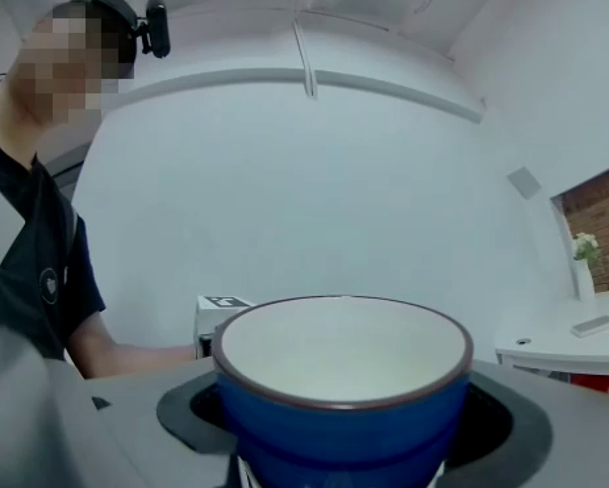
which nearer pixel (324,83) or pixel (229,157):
pixel (229,157)
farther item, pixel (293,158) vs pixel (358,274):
pixel (293,158)
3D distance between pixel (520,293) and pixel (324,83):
147.5cm
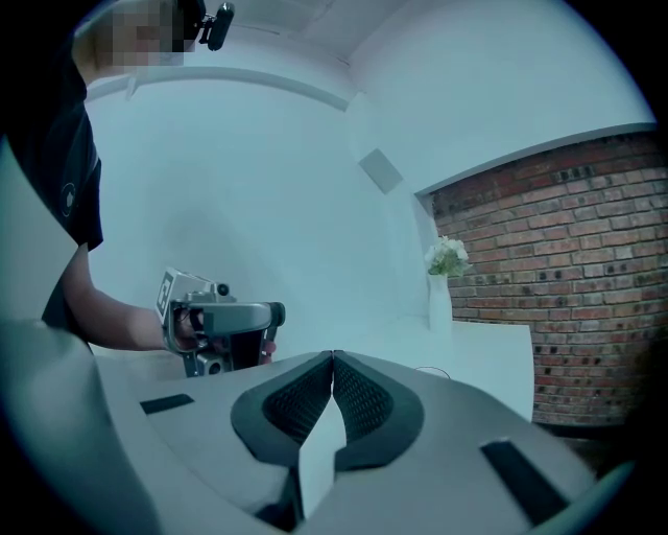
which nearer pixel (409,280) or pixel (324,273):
pixel (324,273)
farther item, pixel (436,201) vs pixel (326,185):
pixel (436,201)
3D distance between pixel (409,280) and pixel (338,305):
39.9cm
